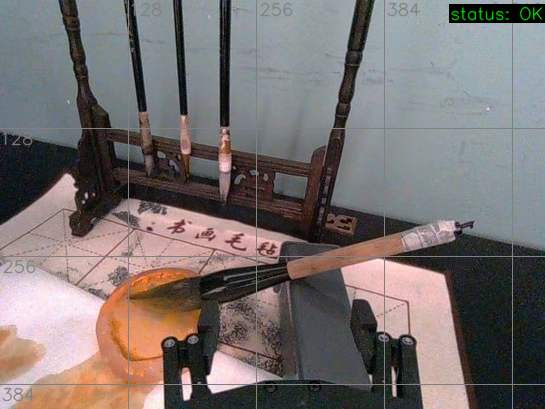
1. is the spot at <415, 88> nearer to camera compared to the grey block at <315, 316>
No.
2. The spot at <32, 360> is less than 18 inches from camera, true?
Yes.
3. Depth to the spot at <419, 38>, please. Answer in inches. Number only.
13.1
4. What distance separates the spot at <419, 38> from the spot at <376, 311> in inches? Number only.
10.7
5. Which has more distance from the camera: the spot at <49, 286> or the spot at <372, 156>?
spot at <372, 156>
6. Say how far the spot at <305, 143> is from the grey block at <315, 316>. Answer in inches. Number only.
10.1
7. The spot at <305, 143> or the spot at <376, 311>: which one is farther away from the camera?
spot at <305, 143>
